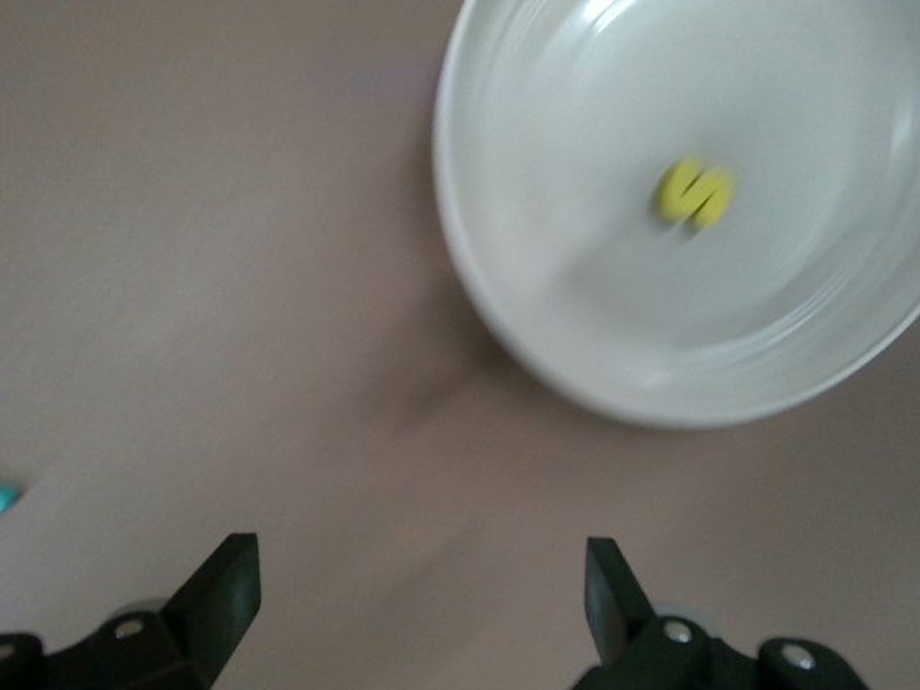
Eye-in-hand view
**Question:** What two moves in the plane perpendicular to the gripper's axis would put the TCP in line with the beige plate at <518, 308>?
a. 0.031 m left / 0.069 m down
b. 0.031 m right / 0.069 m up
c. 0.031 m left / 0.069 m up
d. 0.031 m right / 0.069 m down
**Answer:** b

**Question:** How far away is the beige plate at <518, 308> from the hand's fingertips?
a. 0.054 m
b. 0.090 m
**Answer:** b

